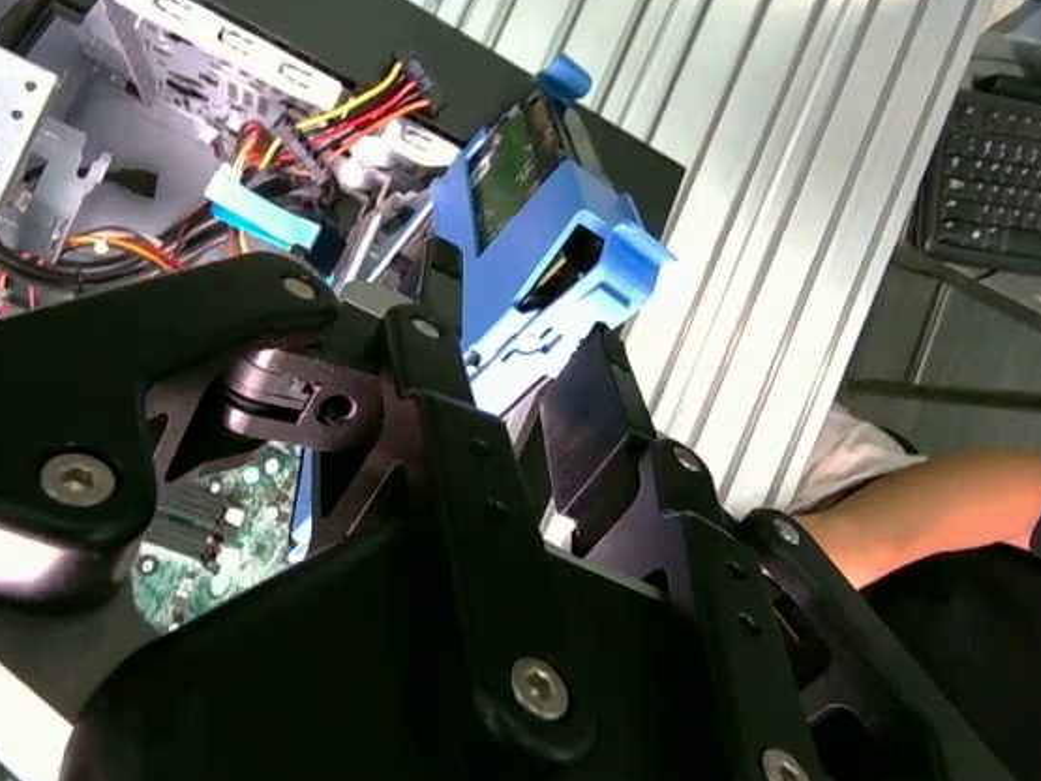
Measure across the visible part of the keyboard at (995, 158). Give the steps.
Physical span ≈ 15.4 cm
Edge pixels: (995, 96), (995, 267)
Span in the image = 267 - 96 = 171 px
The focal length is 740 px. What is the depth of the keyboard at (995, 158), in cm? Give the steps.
Distance = focal length × physical span / span in the image = 740 × 15.4 / 171 = 66.6 cm
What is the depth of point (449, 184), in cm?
26.2
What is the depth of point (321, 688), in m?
0.064
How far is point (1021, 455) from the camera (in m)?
0.581
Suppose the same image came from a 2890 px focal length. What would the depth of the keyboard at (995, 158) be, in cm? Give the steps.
Distance = focal length × physical span / span in the image = 2890 × 15.4 / 171 = 260.3 cm
